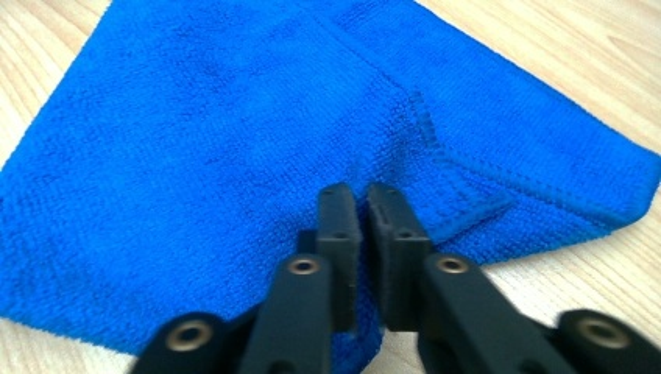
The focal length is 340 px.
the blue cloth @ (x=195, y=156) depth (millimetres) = 109
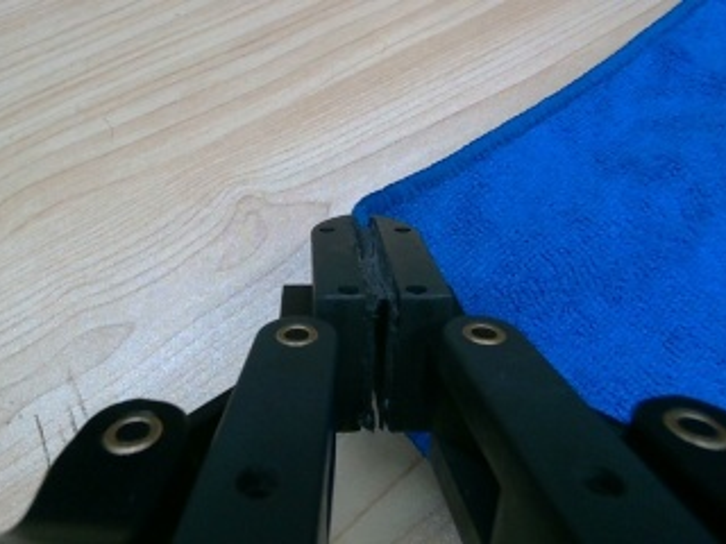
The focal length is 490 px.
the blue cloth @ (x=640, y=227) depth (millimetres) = 138
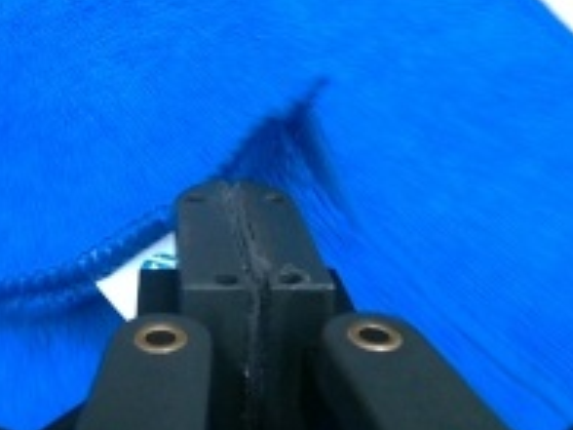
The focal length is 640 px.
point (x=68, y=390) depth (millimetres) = 100
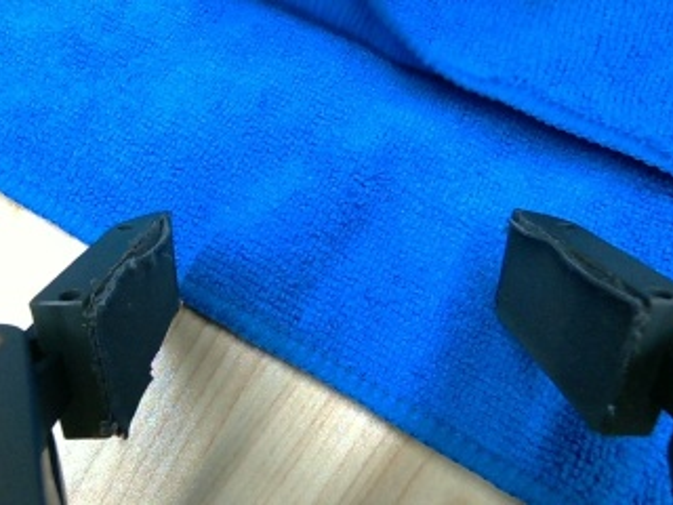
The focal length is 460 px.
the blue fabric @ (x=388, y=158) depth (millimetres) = 118
